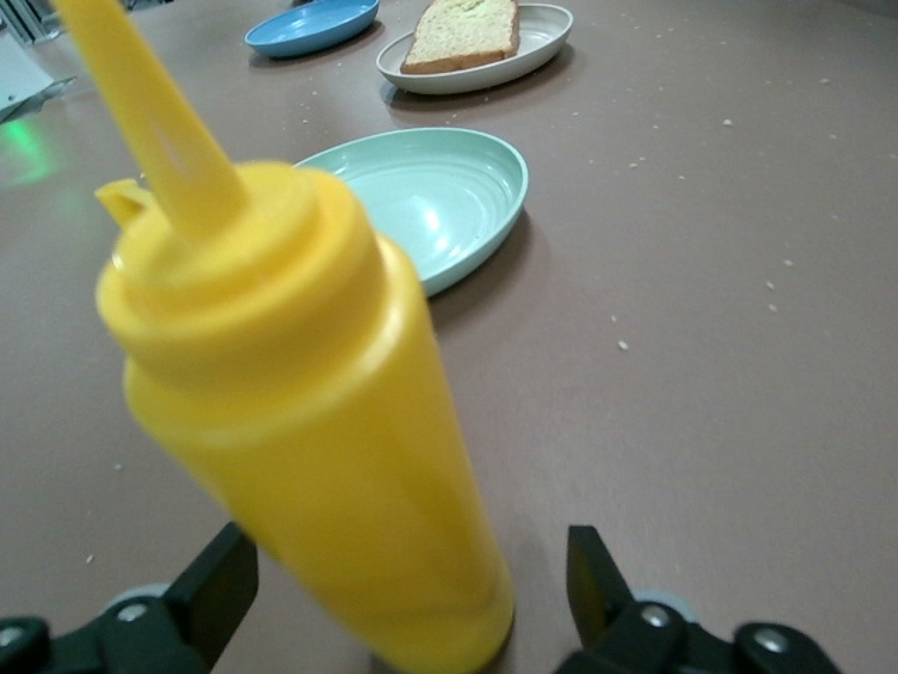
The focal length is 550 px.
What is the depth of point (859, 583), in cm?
16.0
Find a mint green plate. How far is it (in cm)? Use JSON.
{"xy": [444, 190], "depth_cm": 36.7}
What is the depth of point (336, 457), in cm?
7.6
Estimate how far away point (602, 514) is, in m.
0.191
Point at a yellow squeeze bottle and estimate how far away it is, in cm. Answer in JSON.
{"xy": [270, 322], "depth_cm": 6.3}
